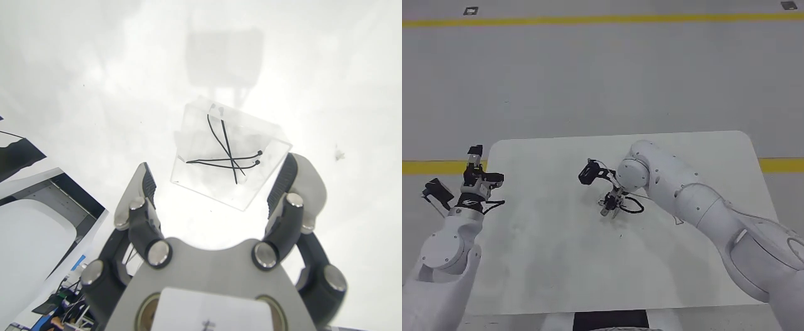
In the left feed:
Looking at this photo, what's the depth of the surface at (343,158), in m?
The depth is 0.146 meters.
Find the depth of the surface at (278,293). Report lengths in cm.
4.8 centimeters, roughly.
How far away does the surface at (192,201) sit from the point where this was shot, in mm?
The depth is 232 millimeters.
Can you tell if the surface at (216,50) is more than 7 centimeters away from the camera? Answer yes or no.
yes
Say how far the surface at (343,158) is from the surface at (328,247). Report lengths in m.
The distance is about 0.155 meters.
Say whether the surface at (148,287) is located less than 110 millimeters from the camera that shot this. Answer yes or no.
yes
